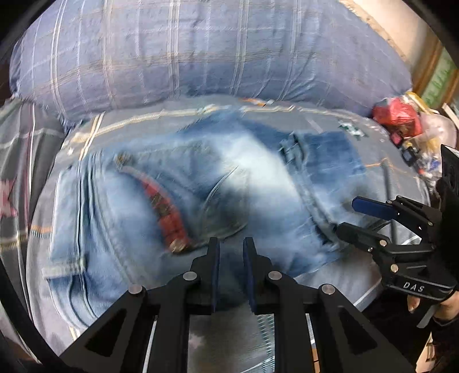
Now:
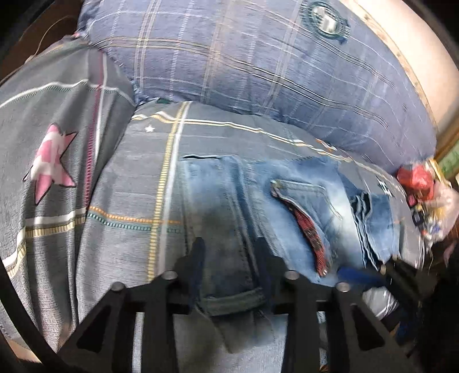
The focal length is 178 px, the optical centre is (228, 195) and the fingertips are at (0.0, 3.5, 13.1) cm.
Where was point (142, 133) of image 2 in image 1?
[65, 158]
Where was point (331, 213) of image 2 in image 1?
[223, 171]
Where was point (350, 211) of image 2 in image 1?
[268, 162]
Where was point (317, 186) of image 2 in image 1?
[186, 145]
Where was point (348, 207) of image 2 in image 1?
[263, 157]
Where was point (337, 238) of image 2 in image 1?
[242, 202]
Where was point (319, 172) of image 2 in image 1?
[208, 131]
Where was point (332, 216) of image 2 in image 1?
[225, 174]
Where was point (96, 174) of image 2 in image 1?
[34, 201]
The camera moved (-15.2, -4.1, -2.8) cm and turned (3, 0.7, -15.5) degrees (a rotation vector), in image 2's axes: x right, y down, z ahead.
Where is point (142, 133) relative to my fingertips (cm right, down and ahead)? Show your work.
Match in image 1: (65, 158)
Lens distortion: too large to triangulate
Estimated depth ≈ 25.4 cm
Right of the camera ≈ -14.1 cm
Down from the camera ≈ -10.1 cm
From the fingertips = (right, down, depth) - fingertips = (-14.1, -10.1, 25.4) - (0.0, 3.5, 13.1) = (-14.1, -13.6, 12.3) cm
Between the fingers? no
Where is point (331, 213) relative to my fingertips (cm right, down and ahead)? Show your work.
Match in image 1: (223, 171)
Lens distortion: too large to triangulate
Estimated depth ≈ 22.5 cm
Right of the camera ≈ 14.8 cm
Down from the camera ≈ 2.6 cm
From the fingertips = (right, down, depth) - fingertips = (14.8, 2.6, 22.5) - (0.0, 3.5, 13.1) = (14.8, -0.9, 9.4) cm
Between the fingers? no
